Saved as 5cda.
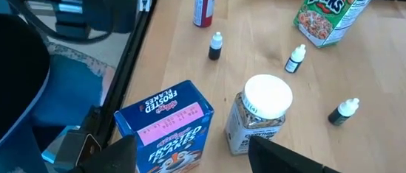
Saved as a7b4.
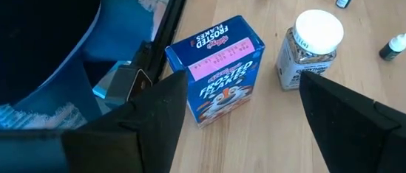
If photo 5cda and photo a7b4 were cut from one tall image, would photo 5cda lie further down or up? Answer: up
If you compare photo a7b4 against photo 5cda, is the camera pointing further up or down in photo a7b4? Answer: down
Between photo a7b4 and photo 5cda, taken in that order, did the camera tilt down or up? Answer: up
